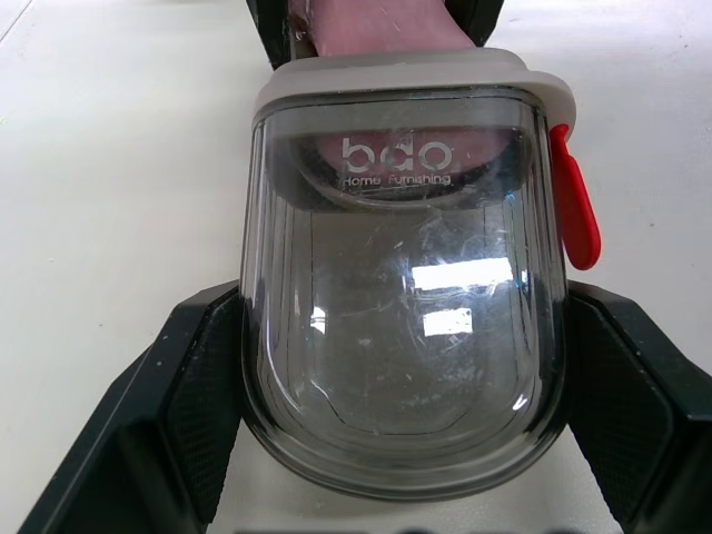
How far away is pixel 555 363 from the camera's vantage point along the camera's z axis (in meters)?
0.081

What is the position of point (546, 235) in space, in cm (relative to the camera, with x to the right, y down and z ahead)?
(3.8, -0.6, 8.7)

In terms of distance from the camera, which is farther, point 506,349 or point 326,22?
point 326,22

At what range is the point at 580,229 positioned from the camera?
10.2 cm

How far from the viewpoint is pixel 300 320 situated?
0.083 metres

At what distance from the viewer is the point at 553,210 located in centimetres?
9.0

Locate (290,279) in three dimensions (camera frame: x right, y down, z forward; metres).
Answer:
(-0.013, 0.003, 0.085)

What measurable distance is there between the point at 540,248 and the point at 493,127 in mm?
27

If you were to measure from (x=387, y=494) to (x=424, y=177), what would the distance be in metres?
0.061

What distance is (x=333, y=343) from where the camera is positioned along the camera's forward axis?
3.25 inches

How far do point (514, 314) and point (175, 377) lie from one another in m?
0.059

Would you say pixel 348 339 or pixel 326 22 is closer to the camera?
pixel 348 339

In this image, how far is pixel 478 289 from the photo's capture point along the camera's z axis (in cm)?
8.4

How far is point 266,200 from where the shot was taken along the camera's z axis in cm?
9.2

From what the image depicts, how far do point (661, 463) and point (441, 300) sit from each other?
0.041 metres

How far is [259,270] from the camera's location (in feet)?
0.286
